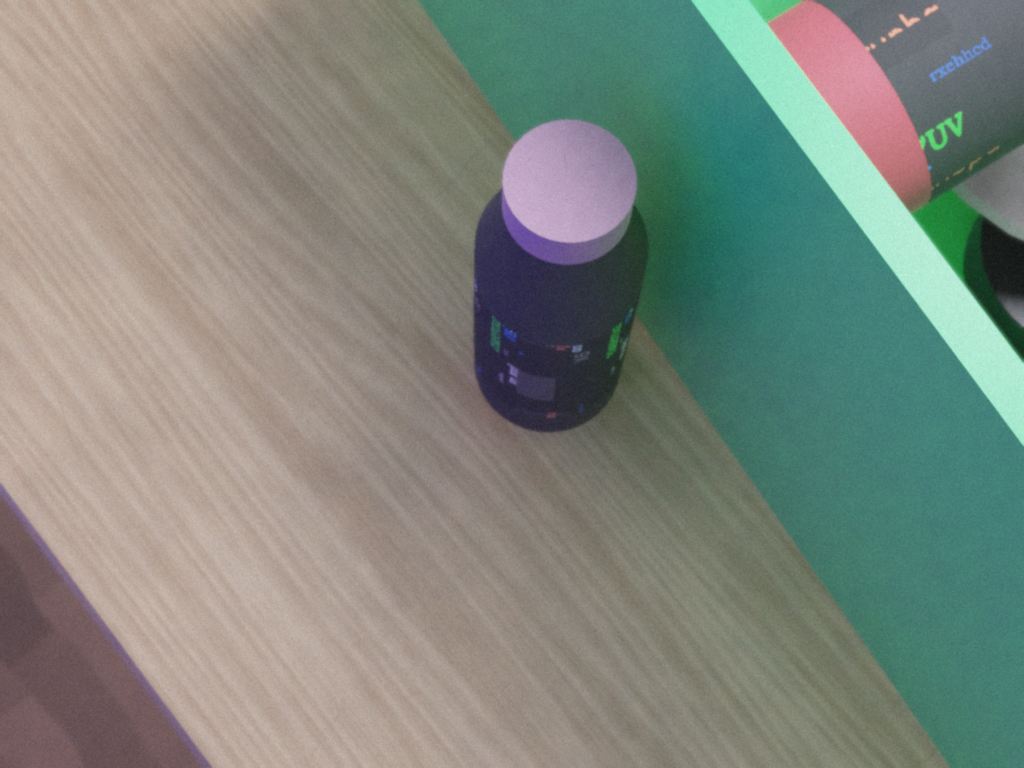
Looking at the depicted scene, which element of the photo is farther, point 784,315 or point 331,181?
point 331,181

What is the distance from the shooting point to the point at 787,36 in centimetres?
41.4

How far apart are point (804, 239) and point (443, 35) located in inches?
8.09

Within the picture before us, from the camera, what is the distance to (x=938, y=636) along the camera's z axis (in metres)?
0.437

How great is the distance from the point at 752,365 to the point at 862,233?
0.349ft

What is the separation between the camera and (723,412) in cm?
49.8

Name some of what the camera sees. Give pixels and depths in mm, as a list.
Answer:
- bottle (558, 277): 415 mm

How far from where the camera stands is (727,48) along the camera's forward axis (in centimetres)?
36.2

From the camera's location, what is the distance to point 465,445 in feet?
1.677

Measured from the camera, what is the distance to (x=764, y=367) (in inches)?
17.58

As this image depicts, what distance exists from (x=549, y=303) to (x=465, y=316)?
0.339ft

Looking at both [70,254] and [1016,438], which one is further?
[70,254]

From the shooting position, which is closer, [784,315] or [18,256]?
[784,315]

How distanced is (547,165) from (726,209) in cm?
4.3

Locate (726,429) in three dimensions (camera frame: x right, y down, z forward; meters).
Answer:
(0.060, 0.013, 0.505)

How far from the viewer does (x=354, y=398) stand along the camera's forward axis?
1.689 ft

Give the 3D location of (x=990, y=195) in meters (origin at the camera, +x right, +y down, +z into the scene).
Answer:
(0.130, -0.051, 0.486)

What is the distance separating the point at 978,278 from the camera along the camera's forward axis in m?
0.514
